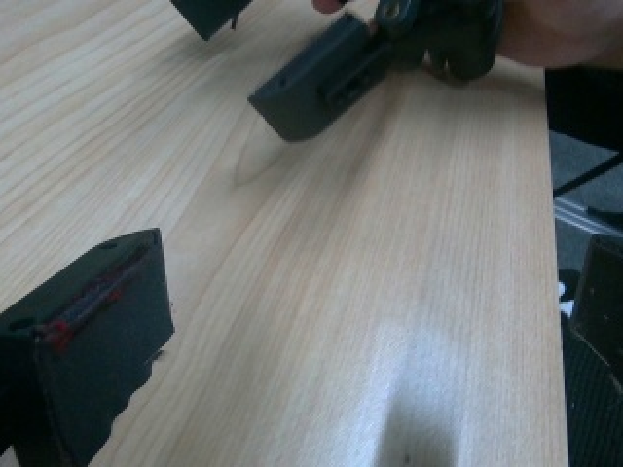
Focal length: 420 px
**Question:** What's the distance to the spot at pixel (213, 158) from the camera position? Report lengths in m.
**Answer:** It's about 0.170 meters away.

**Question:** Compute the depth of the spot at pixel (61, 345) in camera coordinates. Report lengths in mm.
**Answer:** Around 56 millimeters.

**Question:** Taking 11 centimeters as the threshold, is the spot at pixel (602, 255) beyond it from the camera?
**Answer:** No.

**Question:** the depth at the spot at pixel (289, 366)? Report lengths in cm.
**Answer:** About 12.3 centimeters.

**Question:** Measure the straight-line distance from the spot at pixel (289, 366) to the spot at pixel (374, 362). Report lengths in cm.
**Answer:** About 2.6 centimeters.

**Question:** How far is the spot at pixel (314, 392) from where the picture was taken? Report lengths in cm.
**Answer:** About 11.9 centimeters.

